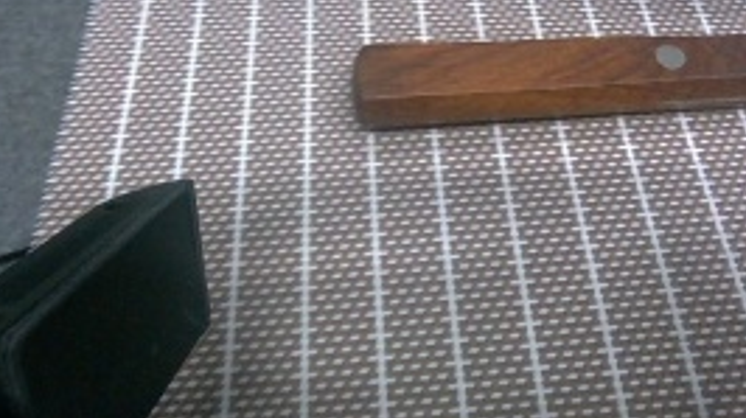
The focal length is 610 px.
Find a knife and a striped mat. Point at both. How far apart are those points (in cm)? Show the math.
Knife: pixel (604, 82), depth ≈ 11.8 cm
Striped mat: pixel (483, 312), depth ≈ 10.6 cm
Offset across the image ≈ 4.8 cm
Depth offset = 11.8 - 10.6 = 1.2 cm
Total distance = √(offset across the image² + depth offset²) = √(4.8² + 1.2²) = 4.9 cm
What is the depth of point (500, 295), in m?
0.107
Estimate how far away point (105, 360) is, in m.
0.065
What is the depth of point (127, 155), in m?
0.122
